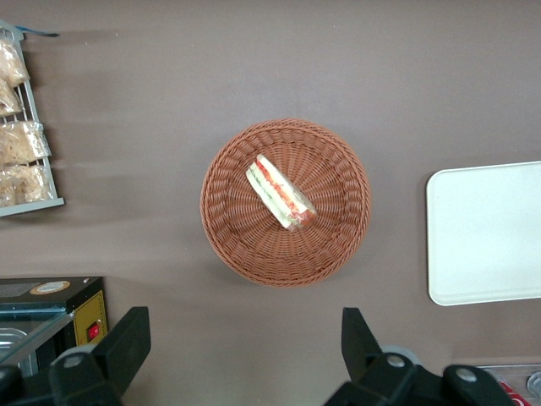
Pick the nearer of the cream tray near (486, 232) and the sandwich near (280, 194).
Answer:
The closer one is the sandwich.
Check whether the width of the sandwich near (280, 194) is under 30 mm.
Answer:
no
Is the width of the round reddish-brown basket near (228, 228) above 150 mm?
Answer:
yes
